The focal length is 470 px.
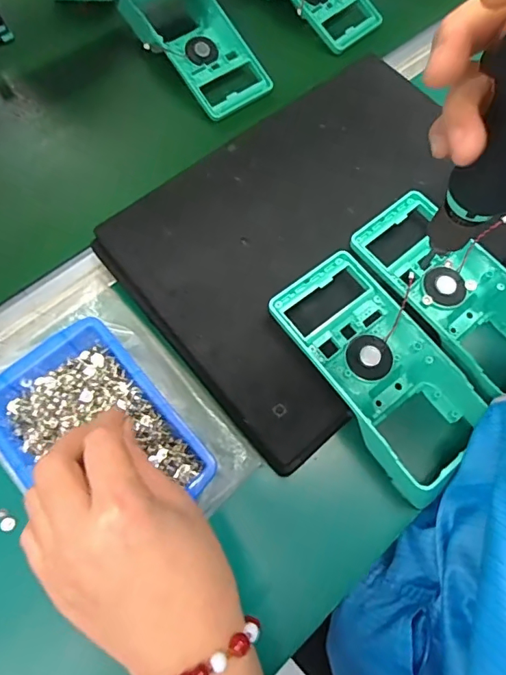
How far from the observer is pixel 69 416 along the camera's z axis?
34.0 centimetres

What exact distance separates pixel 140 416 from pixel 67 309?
12.0 centimetres

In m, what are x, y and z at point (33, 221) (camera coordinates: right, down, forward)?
(-0.254, -0.136, 0.542)

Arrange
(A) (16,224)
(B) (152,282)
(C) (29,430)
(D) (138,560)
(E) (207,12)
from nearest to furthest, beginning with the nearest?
(D) (138,560), (C) (29,430), (B) (152,282), (E) (207,12), (A) (16,224)

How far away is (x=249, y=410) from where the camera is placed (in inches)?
13.52

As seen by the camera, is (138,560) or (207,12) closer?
(138,560)

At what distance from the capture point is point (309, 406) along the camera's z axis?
345 mm

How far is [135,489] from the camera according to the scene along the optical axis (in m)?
0.23

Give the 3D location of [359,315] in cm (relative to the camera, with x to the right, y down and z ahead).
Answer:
(8.2, -1.8, 35.3)

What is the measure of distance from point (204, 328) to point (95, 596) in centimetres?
19.0

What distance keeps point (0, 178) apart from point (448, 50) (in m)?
0.50

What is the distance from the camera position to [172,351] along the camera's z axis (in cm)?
37.5

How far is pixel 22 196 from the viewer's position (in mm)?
529

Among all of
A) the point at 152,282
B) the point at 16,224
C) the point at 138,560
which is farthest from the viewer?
the point at 16,224

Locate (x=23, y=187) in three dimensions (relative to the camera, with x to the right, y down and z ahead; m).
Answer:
(-0.258, -0.171, 0.526)

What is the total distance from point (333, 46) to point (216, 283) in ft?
1.09

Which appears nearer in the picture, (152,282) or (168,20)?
(152,282)

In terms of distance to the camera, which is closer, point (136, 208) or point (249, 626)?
point (249, 626)

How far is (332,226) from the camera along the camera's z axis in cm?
40.0

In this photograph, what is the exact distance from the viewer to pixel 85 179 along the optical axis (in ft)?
1.78

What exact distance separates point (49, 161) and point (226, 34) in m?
0.24

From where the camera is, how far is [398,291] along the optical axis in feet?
1.18

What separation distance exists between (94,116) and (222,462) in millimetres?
404
